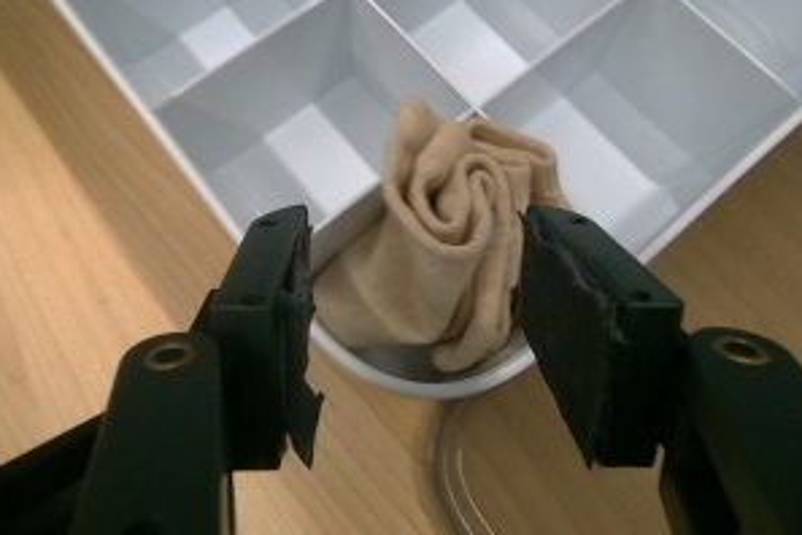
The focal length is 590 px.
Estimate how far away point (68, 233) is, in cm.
22.7
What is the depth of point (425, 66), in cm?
18.7
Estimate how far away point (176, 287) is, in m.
0.220
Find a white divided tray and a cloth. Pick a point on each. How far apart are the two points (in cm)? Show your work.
White divided tray: pixel (644, 20), depth: about 20.7 cm
Cloth: pixel (417, 285), depth: about 16.0 cm
Gap in the image plane: about 12.2 cm
Depth gap = 20.7 - 16.0 = 4.7 cm
Straight-line distance = sqrt(gap in the image plane^2 + depth gap^2) = sqrt(12.2^2 + 4.7^2) = 13.1 cm
